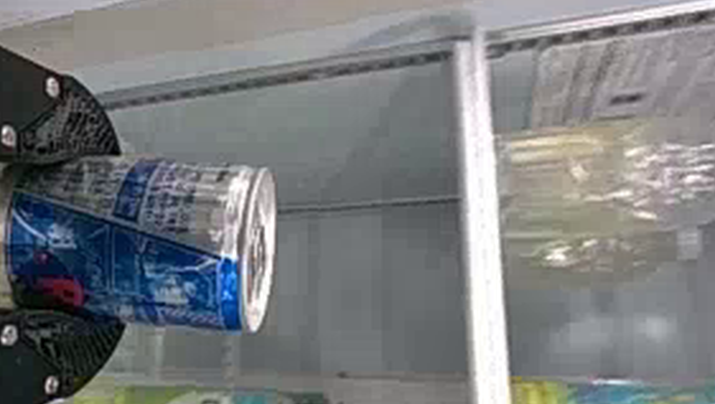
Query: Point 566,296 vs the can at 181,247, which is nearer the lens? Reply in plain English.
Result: Comparing how far point 566,296 and the can at 181,247 are from the camera, the nearer is the can at 181,247.
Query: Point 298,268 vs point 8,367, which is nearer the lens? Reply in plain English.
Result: Comparing how far point 298,268 and point 8,367 are from the camera, the nearer is point 8,367.
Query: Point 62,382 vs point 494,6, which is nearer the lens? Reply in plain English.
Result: Comparing how far point 62,382 and point 494,6 are from the camera, the nearer is point 62,382.
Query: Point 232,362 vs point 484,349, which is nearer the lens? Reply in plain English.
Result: Comparing how far point 232,362 and point 484,349 are from the camera, the nearer is point 484,349.
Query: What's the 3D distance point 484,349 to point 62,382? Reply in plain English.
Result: The direct distance between point 484,349 and point 62,382 works out to 6.9 inches.
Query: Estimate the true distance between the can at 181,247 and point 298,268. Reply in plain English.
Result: Measured in 3D, the distance from the can at 181,247 to point 298,268 is 19.8 inches.
